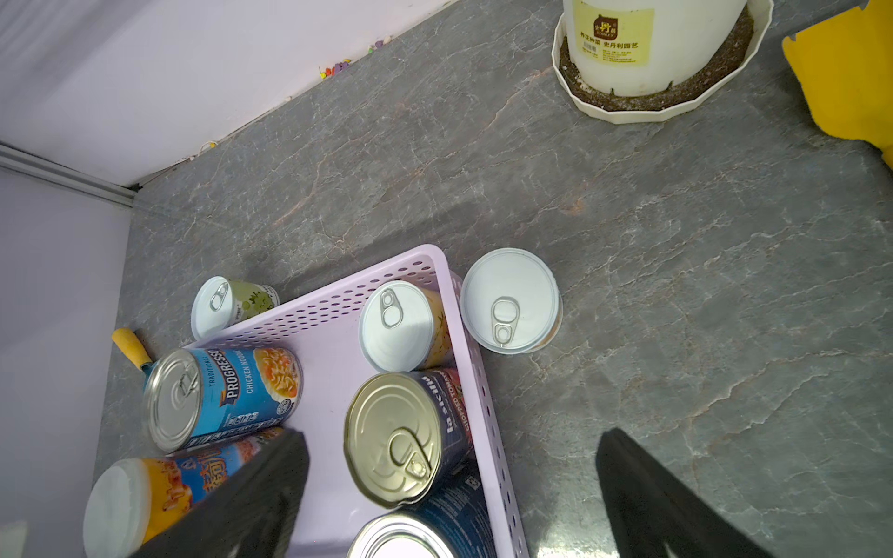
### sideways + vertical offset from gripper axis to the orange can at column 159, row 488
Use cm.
Left by 22.5 centimeters; down by 16.1 centimeters

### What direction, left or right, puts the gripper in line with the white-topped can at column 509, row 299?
Right

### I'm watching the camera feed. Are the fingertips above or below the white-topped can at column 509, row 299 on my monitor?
Below

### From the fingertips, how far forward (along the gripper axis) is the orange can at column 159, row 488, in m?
0.083 meters

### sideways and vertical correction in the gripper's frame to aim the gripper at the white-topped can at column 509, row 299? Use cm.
Right by 4.5 centimeters; down by 3.5 centimeters

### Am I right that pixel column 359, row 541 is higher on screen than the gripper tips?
No

